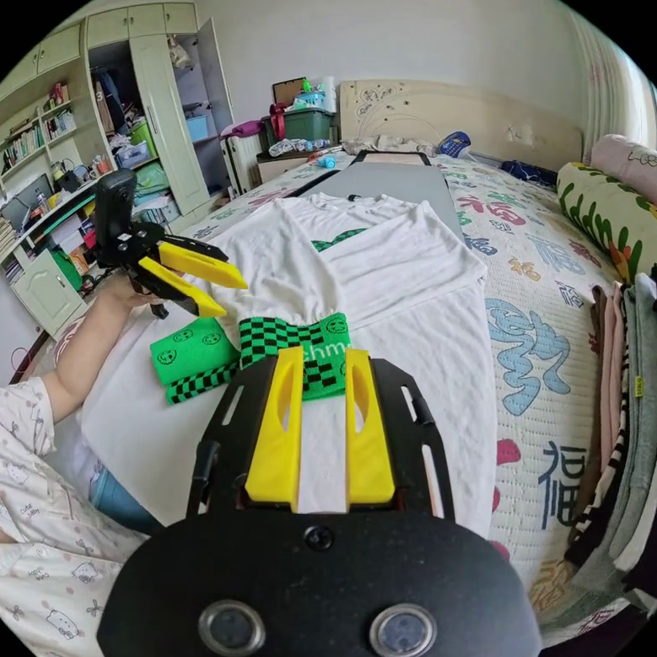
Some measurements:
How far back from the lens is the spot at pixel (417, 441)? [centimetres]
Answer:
The camera is 6.9 cm from the spot at pixel (417, 441).
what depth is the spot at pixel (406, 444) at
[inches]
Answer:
That's 2.7 in.
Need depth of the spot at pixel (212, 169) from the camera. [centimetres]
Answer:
I'd say 259.4 cm.
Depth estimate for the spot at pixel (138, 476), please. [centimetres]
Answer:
Maybe 17.7 cm.
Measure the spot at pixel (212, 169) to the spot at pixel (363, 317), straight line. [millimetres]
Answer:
Approximately 3511 mm.
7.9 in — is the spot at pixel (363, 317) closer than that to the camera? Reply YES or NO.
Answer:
NO
